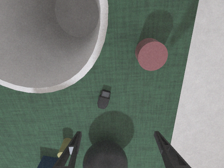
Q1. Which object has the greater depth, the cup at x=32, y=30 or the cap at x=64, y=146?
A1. the cap

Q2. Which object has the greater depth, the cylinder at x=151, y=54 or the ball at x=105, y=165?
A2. the ball

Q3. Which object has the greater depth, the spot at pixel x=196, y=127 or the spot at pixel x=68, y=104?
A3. the spot at pixel x=196, y=127

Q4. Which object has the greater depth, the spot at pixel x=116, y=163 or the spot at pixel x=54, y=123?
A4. the spot at pixel x=54, y=123

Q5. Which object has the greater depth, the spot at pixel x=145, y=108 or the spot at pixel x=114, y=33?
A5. the spot at pixel x=145, y=108

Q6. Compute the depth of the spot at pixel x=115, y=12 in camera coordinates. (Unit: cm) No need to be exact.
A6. 15 centimeters

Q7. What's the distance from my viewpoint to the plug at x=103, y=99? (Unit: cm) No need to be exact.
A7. 19 centimeters

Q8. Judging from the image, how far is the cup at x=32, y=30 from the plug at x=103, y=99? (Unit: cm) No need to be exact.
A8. 11 centimeters

